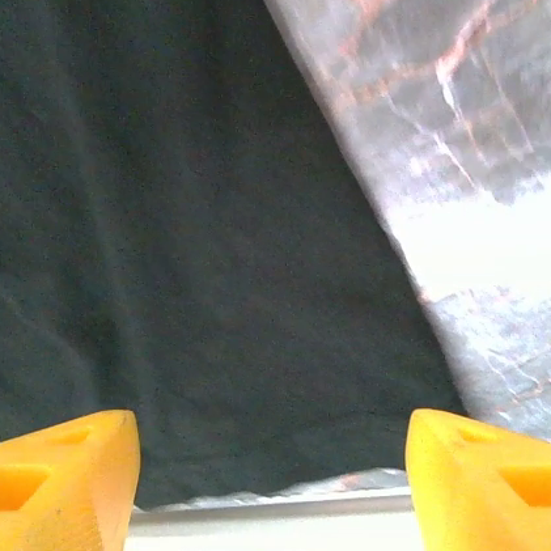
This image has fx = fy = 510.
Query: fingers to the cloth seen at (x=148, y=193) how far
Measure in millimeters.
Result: Roughly 105mm.
